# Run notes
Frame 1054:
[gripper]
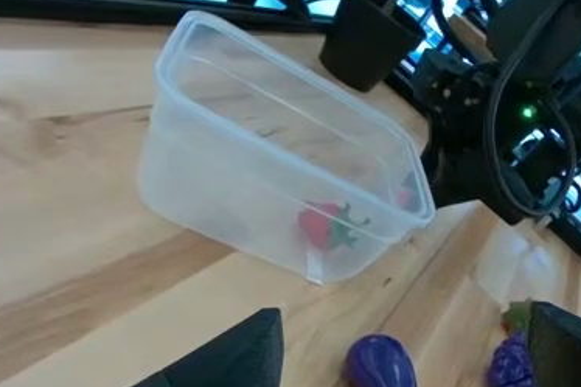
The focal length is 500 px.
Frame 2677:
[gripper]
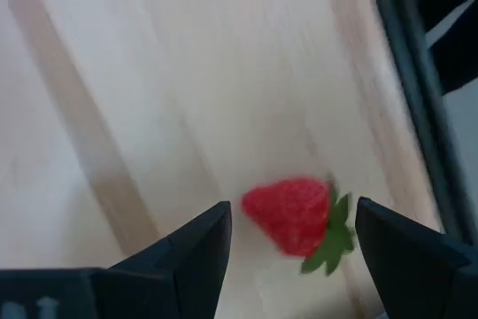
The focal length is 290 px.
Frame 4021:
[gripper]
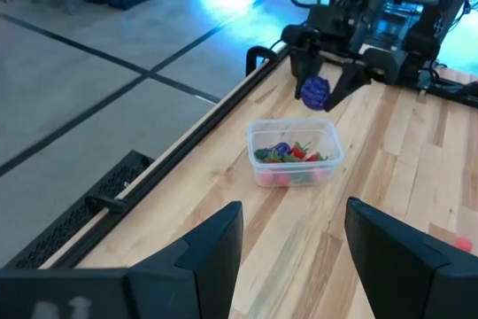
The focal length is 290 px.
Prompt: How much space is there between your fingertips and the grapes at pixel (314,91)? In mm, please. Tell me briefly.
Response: Around 360 mm to the grapes at pixel (314,91).

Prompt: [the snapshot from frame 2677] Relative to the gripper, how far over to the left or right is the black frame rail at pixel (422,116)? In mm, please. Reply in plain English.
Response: For the black frame rail at pixel (422,116): 71 mm to the right.

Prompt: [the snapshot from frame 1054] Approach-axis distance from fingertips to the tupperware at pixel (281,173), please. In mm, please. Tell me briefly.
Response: About 156 mm along the axis.

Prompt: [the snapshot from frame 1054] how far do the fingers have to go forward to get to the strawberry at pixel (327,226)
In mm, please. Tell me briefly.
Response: 178 mm forward.

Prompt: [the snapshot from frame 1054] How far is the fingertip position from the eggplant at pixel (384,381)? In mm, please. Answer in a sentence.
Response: I'd put it at 173 mm.

